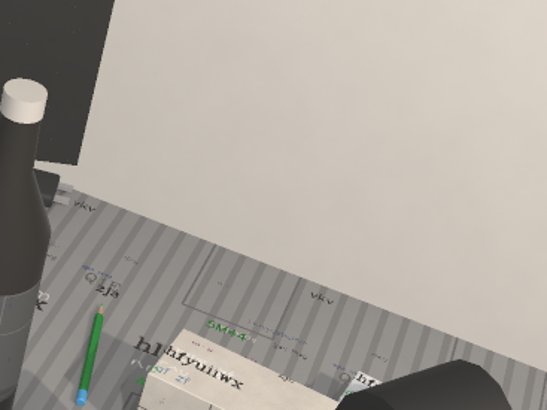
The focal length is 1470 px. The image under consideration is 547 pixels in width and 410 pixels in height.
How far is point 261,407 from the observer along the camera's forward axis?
1.14m

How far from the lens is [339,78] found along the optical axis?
5.108 feet

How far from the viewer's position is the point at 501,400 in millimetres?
855

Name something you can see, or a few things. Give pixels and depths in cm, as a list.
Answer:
- pencil (90, 358): 123.0 cm

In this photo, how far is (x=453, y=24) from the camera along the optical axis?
1.50m

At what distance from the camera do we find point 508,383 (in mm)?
1370

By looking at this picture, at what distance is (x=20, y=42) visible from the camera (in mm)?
1254

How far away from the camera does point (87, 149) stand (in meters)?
1.68
